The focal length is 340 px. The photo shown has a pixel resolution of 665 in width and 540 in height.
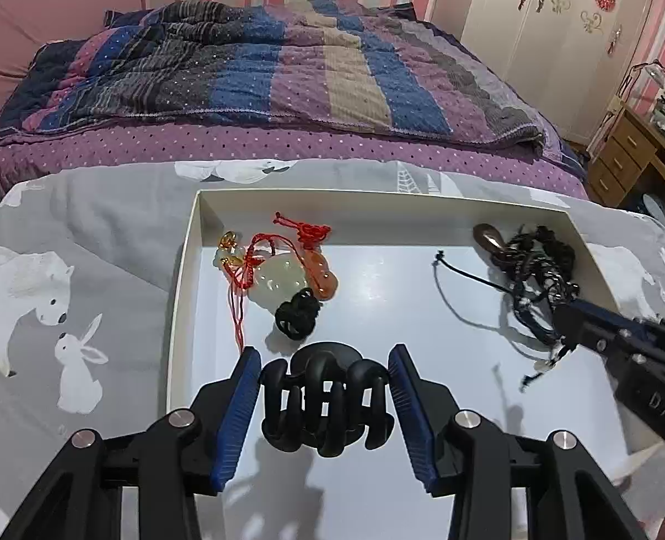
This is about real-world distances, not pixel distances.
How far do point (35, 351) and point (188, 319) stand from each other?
11.8 centimetres

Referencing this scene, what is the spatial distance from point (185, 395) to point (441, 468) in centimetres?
13.8

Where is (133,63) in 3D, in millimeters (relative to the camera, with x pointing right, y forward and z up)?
(-723, 921, 759)

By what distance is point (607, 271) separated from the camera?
0.950 feet

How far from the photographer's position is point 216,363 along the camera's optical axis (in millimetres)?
179

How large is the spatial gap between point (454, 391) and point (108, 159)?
35.14 inches

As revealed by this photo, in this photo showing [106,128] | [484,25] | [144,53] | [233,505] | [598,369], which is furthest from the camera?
[484,25]

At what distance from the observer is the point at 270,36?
1.090 meters

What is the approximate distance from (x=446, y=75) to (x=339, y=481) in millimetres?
1351

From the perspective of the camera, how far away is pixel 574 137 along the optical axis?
2.222 meters

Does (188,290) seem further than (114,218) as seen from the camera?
No

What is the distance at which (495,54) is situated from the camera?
5.684 ft

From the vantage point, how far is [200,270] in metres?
0.213

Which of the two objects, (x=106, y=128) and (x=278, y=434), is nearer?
(x=278, y=434)

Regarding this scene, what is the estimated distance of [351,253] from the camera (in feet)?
0.793

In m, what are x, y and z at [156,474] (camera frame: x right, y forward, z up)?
(-0.034, 0.051, -0.040)

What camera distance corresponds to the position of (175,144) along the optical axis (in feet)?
2.423

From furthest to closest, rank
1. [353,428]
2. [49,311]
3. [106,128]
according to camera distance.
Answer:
[106,128], [49,311], [353,428]

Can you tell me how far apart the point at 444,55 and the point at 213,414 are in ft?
5.516

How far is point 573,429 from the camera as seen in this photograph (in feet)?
0.595

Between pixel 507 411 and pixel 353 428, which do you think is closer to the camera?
pixel 353 428

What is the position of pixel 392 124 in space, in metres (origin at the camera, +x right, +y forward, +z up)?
(0.159, 0.826, 0.380)
